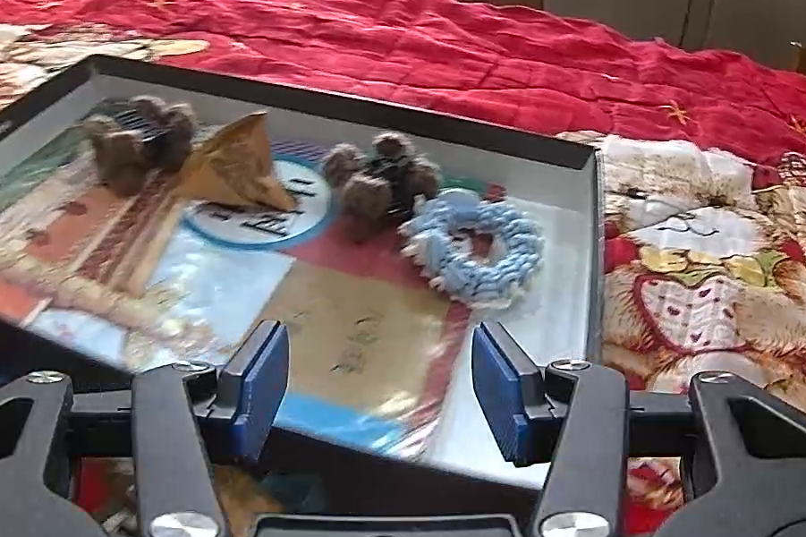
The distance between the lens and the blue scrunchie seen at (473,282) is 28 centimeters.
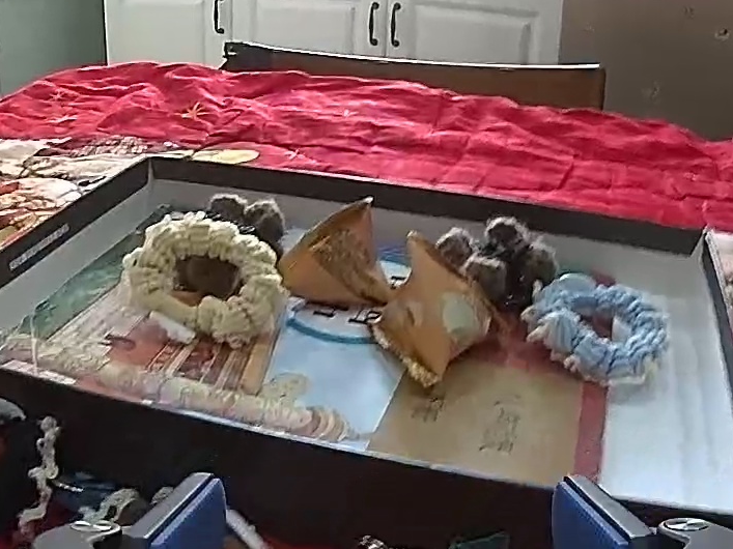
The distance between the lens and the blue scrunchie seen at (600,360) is 31 centimeters.
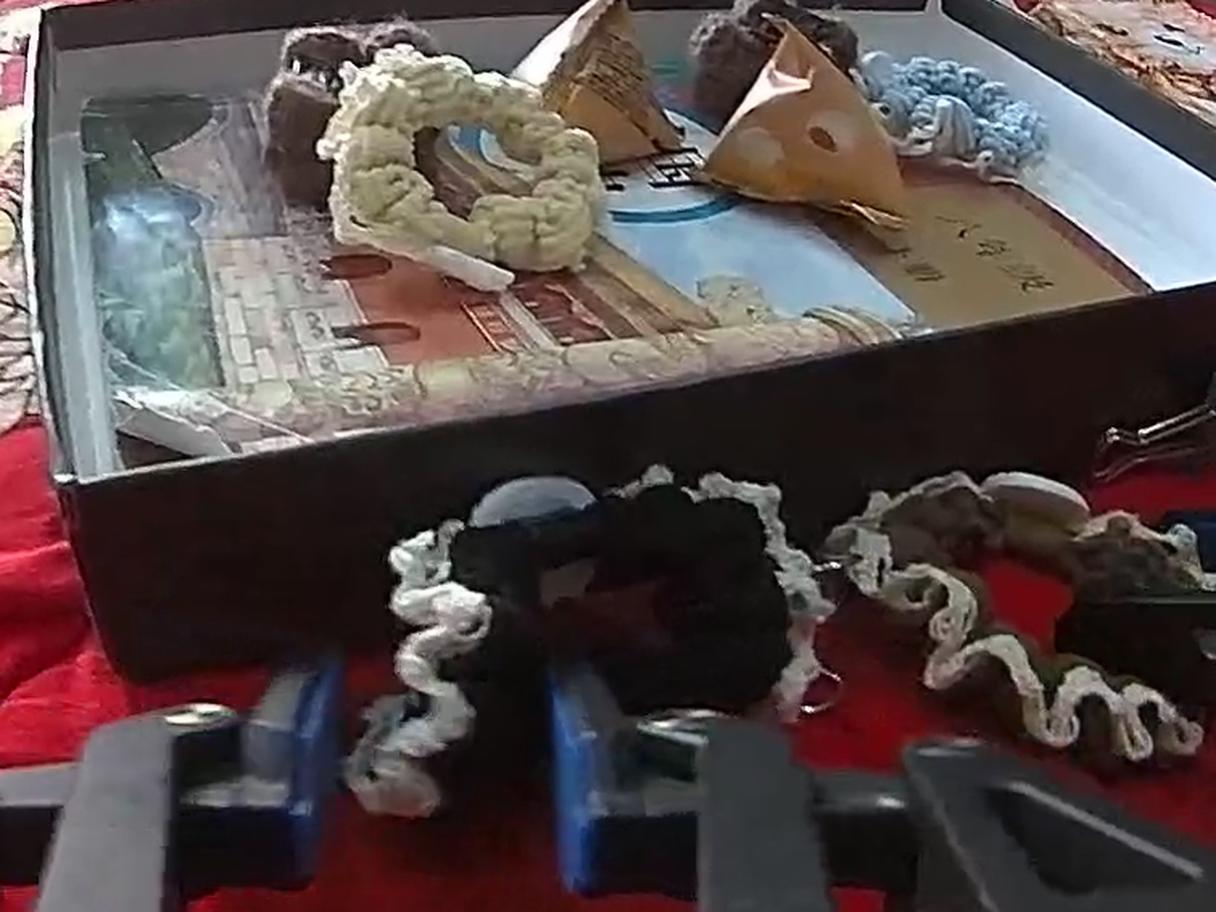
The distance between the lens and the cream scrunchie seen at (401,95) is 25 centimeters.
